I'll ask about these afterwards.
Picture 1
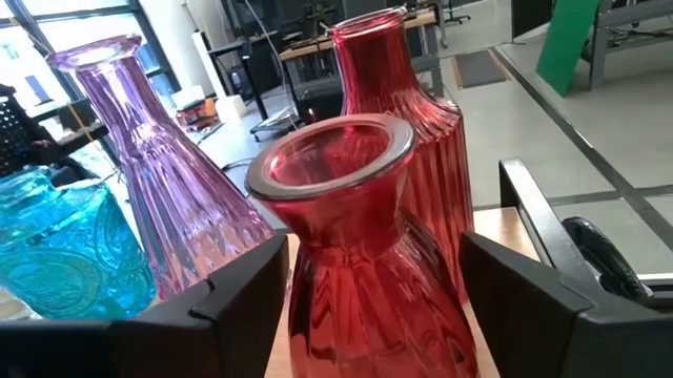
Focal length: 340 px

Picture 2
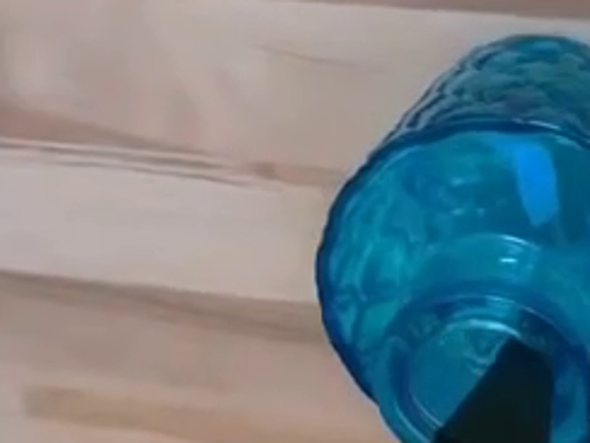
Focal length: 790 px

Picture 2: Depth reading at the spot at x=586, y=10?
~0.18 metres.
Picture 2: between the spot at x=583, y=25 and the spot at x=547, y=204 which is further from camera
The spot at x=583, y=25.
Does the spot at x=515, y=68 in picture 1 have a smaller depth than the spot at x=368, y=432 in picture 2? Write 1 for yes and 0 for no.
0
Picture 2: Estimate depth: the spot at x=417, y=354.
~0.11 metres.
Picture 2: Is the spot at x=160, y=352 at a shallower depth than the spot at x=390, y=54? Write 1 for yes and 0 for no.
0
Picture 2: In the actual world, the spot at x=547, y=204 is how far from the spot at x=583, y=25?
~0.09 metres.
